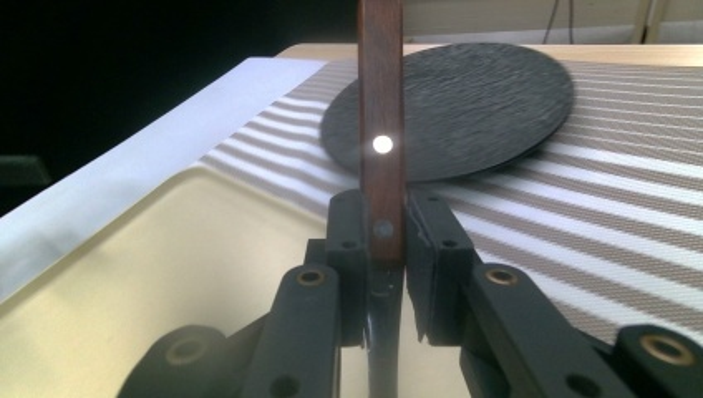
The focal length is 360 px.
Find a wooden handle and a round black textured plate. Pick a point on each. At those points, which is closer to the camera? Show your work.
Wooden handle: pixel (388, 103), depth ≈ 9.5 cm
Round black textured plate: pixel (489, 92), depth ≈ 31.5 cm
Compare the depths: 9.5 < 31.5
Answer: wooden handle
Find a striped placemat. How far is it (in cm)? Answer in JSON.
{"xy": [584, 216], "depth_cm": 21.0}
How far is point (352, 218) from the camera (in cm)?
8.6
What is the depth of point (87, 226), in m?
0.368
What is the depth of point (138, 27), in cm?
75.0
